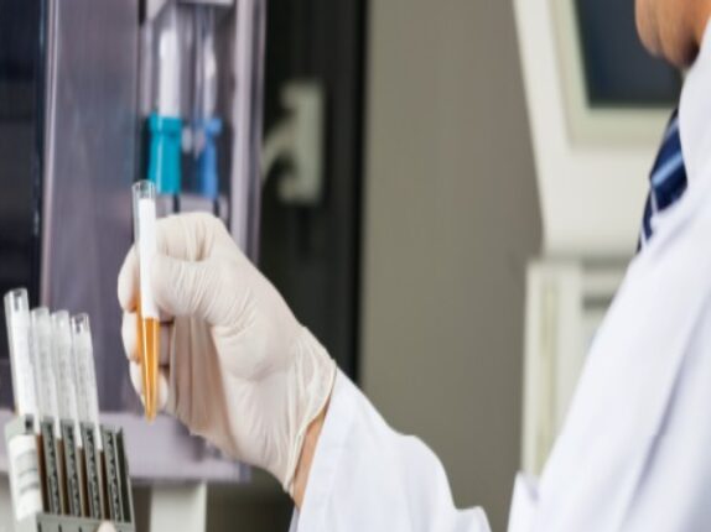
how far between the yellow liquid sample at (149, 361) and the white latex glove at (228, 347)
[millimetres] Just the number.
85
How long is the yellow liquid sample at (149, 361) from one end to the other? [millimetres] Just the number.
45
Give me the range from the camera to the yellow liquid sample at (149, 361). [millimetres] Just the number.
1096
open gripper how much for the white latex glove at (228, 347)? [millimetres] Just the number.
81
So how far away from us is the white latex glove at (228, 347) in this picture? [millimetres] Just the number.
1173
